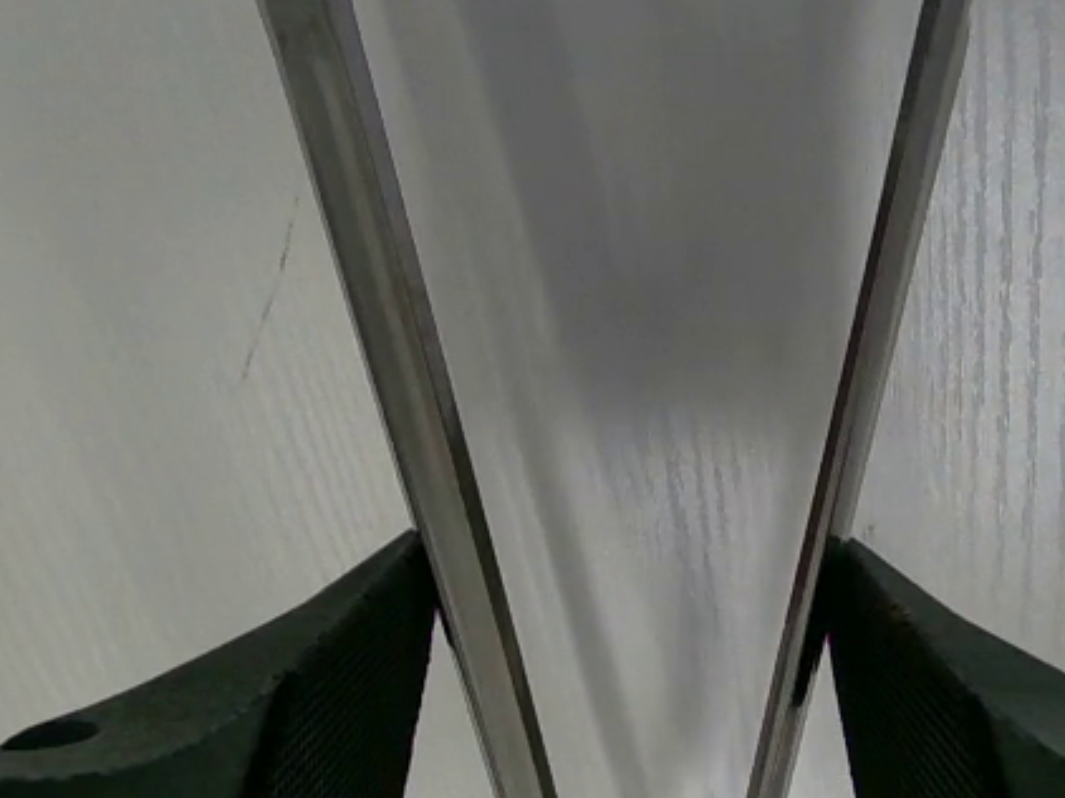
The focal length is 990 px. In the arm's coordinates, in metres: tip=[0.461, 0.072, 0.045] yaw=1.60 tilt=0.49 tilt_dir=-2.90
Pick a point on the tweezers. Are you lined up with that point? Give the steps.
Tweezers: at (379, 339)
Where the gripper would land: (649, 483)
Gap right in the image ~ -0.046 m
Gap up in the image ~ 0.025 m
Image right, in the arm's axes = (cos(yaw), sin(yaw)) = (cos(1.60), sin(1.60)) = (-0.029, 1.000)
Image up, in the arm's axes = (-sin(yaw), cos(yaw)) = (-1.000, -0.029)
Move = gap right * image right + gap up * image up = -0.046 * (-0.029, 1.000) + 0.025 * (-1.000, -0.029) = (-0.024, -0.047) m
Goal = tip + move = (0.461, 0.072) + (-0.024, -0.047) = (0.437, 0.025) m
Distance to move = sqrt((-0.024)**2 + (-0.047)**2) = 0.053 m
Lined up (within 0.02 m)? 0.053 >= 0.02, so no
